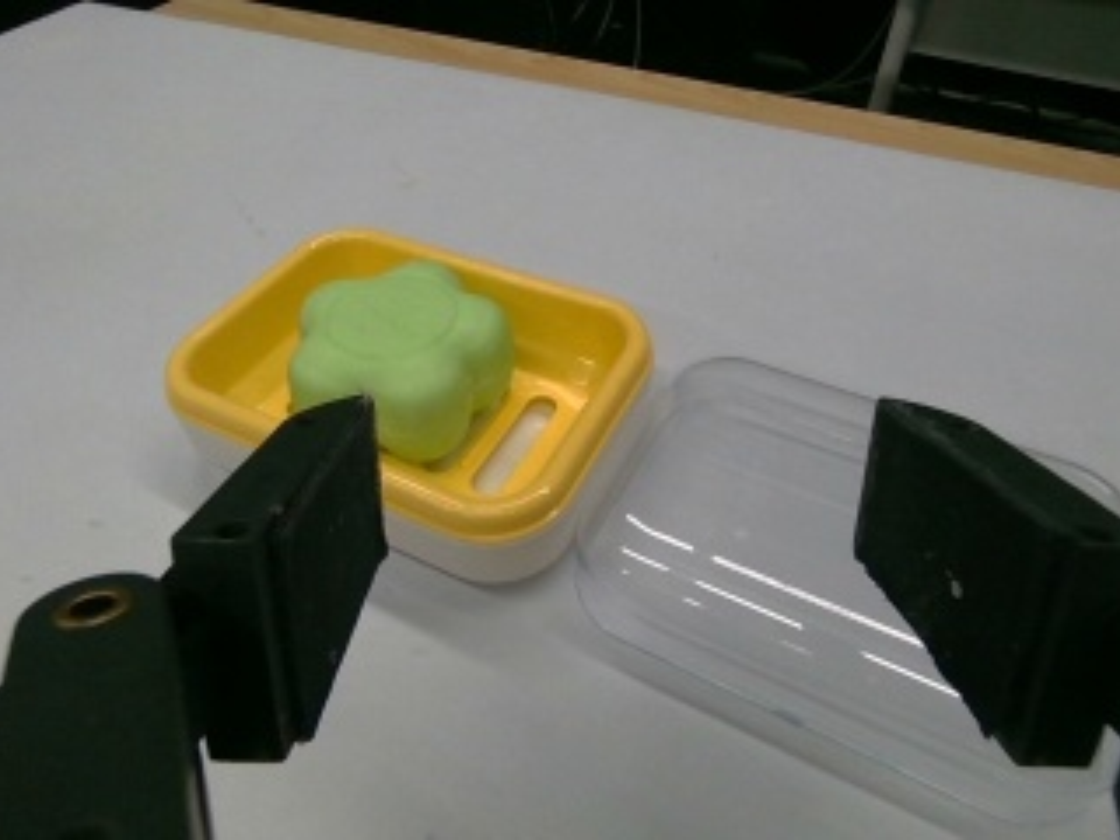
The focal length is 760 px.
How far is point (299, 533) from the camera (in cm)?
7.1
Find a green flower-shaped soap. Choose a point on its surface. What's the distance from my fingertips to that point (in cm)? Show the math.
Where the fingertips would meet: pixel (615, 463), depth ≈ 11.2 cm
Green flower-shaped soap: pixel (404, 362), depth ≈ 20.4 cm
Ahead = object depth - fingertip depth = 20.4 - 11.2 = 9.2 cm
Right of the fingertips ≈ -4.9 cm
Down from the fingertips ≈ -2.2 cm
Distance = sqrt(ahead^2 + right^2 + down^2) = sqrt(9.2^2 + (-4.9)^2 + (-2.2)^2) = 10.7 cm
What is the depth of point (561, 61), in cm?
46.3
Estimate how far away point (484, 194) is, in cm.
34.5
